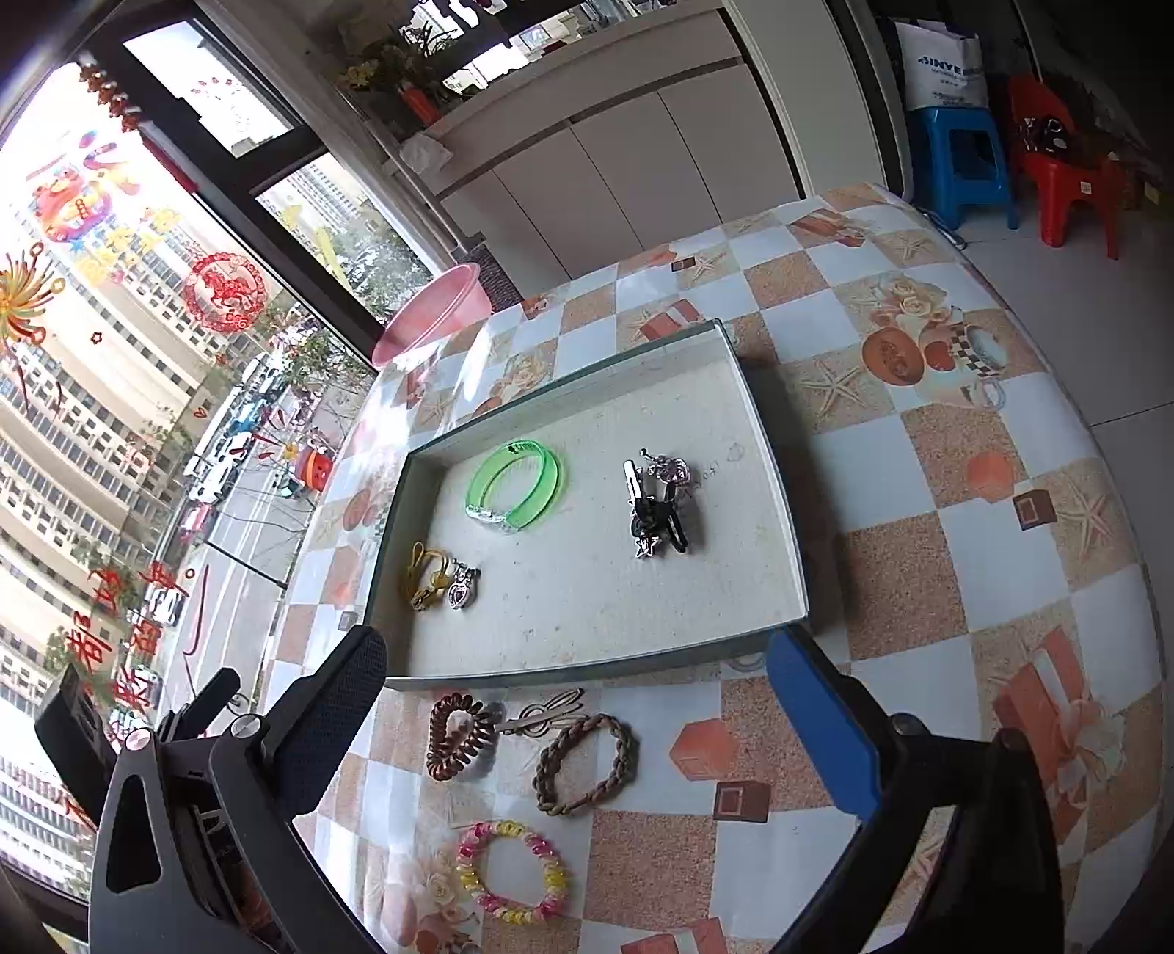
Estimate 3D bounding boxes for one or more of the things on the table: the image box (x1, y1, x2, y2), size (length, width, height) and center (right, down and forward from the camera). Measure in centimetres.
- metal hair clip: [624, 449, 689, 558], [6.6, 3.5, 2.4], [4.0, 1.4, 25.9] cm
- brown braided hair tie: [426, 693, 495, 782], [5.9, 3.5, 2.1], [-7.9, 15.8, 23.2] cm

